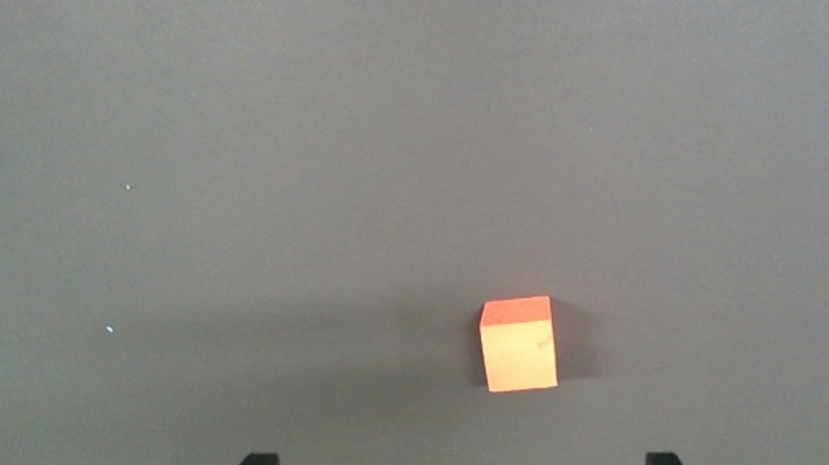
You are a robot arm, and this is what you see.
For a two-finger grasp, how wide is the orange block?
5.8cm
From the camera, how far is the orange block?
52.6cm
